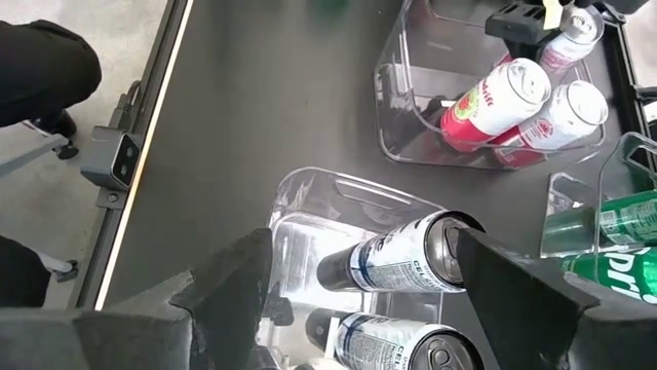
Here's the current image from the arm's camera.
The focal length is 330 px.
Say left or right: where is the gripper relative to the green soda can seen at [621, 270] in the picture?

left

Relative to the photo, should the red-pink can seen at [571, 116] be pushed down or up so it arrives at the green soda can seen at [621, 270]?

down

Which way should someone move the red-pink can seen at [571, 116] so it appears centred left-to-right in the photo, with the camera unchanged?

left

